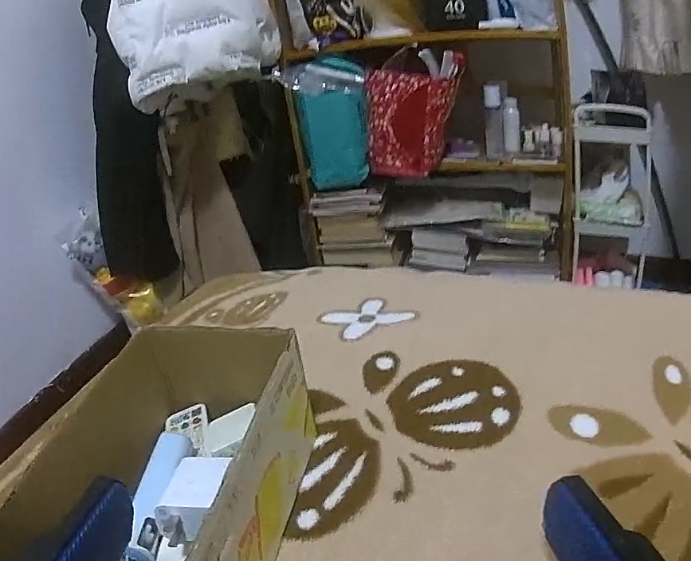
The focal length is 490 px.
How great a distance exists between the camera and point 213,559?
21.7cm

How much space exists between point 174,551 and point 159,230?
1.050 meters

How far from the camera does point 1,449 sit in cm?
100.4

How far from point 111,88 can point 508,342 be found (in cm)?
107.9

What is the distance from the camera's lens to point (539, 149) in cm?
115.8

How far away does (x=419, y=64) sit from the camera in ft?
3.438

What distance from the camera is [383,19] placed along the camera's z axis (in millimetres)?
1108

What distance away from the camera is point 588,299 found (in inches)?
21.51

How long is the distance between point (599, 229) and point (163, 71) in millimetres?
1035

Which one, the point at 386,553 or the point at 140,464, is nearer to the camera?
the point at 386,553

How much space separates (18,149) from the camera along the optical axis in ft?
3.460

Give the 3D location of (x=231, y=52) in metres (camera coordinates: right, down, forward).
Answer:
(-0.226, -0.466, 0.904)

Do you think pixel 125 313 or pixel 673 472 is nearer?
pixel 673 472

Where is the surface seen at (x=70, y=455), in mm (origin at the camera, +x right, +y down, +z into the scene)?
(-197, 120, 295)

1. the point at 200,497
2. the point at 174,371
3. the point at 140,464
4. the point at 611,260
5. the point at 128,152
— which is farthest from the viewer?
the point at 611,260

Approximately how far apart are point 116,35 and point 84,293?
0.765 m

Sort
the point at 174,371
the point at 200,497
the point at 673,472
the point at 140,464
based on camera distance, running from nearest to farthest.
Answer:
1. the point at 200,497
2. the point at 673,472
3. the point at 140,464
4. the point at 174,371

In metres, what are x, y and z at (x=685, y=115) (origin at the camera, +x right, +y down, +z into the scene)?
(0.963, -0.501, 1.103)

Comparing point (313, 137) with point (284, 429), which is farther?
point (313, 137)

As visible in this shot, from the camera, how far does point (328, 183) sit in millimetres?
1243

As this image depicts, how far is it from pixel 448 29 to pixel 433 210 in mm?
474

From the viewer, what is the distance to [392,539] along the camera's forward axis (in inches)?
12.07

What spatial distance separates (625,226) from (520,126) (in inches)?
15.45
